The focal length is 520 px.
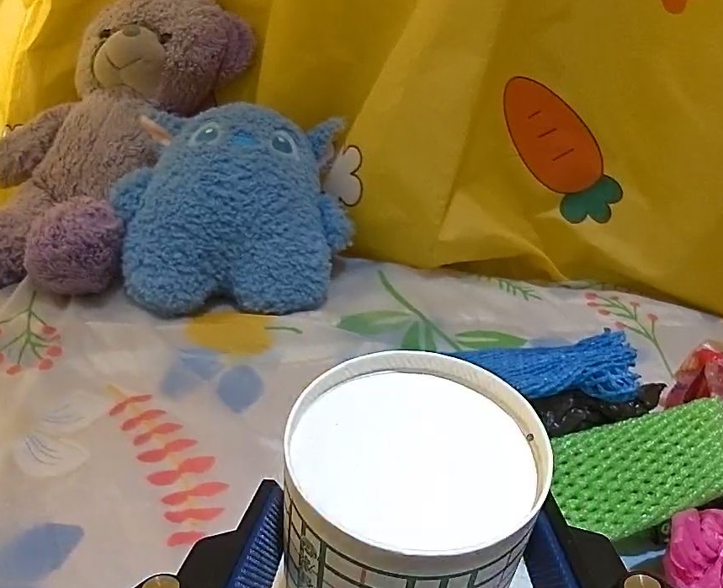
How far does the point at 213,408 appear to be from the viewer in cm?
27.8

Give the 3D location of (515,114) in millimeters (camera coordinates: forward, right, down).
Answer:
(452, 142, -174)

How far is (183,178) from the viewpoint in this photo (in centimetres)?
37.4

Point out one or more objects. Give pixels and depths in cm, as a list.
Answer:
- upside-down checked paper cup (409, 468): 8.7 cm

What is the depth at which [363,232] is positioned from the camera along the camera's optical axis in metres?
0.460

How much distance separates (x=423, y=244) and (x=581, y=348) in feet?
0.636

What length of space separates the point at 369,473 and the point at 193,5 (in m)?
0.523

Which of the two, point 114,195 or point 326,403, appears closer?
point 326,403

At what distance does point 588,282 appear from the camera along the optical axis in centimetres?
49.3

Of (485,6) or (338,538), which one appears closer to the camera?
(338,538)

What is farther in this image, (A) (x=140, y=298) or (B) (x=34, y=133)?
(B) (x=34, y=133)

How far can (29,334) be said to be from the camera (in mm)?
313

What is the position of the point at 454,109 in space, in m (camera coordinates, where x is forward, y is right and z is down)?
(0.380, 0.070, -0.146)

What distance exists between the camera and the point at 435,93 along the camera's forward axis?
379mm

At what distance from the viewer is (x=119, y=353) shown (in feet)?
1.026

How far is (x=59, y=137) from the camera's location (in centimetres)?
45.3

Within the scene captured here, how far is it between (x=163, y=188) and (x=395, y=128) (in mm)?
189

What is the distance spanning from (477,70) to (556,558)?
0.363 m
